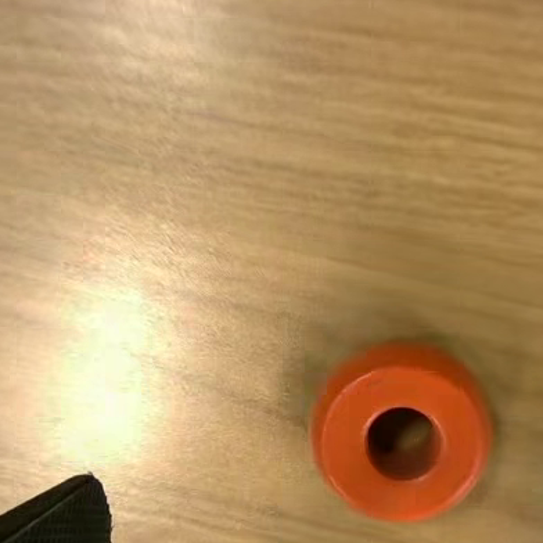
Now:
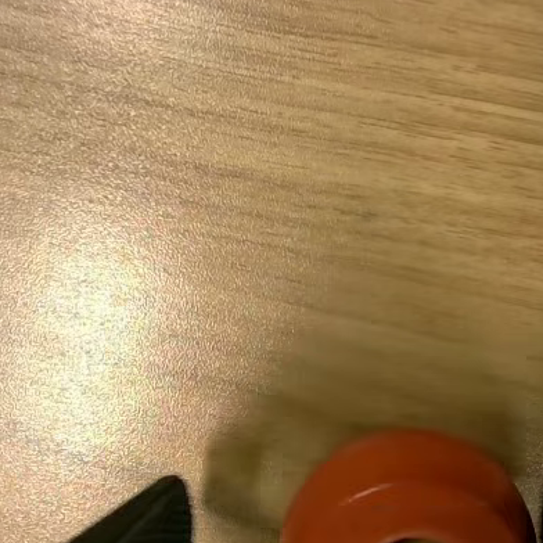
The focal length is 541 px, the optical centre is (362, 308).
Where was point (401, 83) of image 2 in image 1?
[395, 103]
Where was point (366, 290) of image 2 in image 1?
[372, 246]
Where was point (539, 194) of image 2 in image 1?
[493, 178]
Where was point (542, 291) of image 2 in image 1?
[497, 247]
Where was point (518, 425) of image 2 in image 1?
[482, 346]
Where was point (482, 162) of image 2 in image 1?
[452, 156]
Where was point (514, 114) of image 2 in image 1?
[474, 123]
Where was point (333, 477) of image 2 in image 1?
[347, 369]
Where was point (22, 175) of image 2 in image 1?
[137, 167]
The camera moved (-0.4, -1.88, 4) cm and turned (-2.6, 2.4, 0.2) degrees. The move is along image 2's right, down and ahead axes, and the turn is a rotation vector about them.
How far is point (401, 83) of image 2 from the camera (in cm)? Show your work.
Same point in image 1: (395, 103)
Lens distortion: small
Corrected for the turn = (395, 103) rotated by (2.6, -2.4, -0.2) degrees = (372, 75)
Disparity in x = 372 − 401 = -29 px
Pixels from centre = 372 − 362 = 10 px
Depth = (focal length × move right − pixels from centre × move ahead) ÷ disparity = (541 × (-0.4) − 10 × 4) ÷ (-29) = (-216.4 − 40) ÷ (-29) = -256.4 ÷ (-29) = 8.8 cm
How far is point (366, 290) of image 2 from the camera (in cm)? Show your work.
Same point in image 1: (372, 246)
Lens distortion: small
Corrected for the turn = (372, 246) rotated by (2.6, -2.4, -0.2) degrees = (349, 221)
Disparity in y = 221 − 290 = -69 px
Pixels from centre = 221 − 308 = -87 px
Depth = (focal length × move down − pixels from centre × move ahead) ÷ disparity = (541 × (-1.88) − (-87) × 4) ÷ (-69) = (-1017.08 − (-348)) ÷ (-69) = -669.08 ÷ (-69) = 9.7 cm
